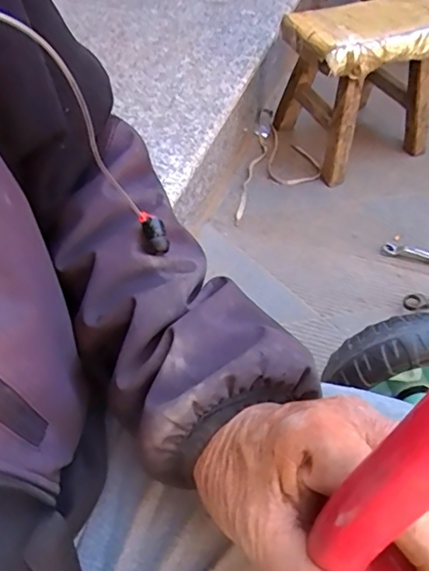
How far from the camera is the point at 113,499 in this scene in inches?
12.91

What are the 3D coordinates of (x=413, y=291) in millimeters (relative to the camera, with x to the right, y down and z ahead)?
(315, 9, 828)

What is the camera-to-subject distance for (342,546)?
0.186 meters

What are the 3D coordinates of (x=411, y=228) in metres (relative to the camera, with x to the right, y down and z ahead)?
(0.352, -0.102, 0.938)

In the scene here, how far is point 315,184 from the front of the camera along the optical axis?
101.1cm

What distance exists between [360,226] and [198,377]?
2.446ft

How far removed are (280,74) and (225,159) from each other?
0.928 feet

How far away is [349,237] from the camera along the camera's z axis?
0.917 meters

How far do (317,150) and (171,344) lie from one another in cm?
88.0

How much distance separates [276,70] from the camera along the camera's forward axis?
114.5cm

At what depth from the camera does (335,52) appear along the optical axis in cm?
83.5

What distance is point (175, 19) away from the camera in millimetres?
1064

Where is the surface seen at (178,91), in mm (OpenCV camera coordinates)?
(-59, -321, 896)

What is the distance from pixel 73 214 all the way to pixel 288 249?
63.2 cm

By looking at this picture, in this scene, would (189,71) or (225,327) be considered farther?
(189,71)

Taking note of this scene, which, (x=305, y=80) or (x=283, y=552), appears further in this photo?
(x=305, y=80)

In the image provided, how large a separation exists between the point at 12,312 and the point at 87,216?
10.1 centimetres

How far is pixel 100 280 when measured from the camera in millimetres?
291

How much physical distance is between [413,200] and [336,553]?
0.910m

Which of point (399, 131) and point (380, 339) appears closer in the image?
point (380, 339)

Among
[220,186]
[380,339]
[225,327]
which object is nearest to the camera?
[225,327]

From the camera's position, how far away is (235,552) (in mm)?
286

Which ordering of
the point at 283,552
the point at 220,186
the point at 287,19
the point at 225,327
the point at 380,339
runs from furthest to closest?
the point at 220,186 > the point at 287,19 > the point at 380,339 > the point at 225,327 > the point at 283,552
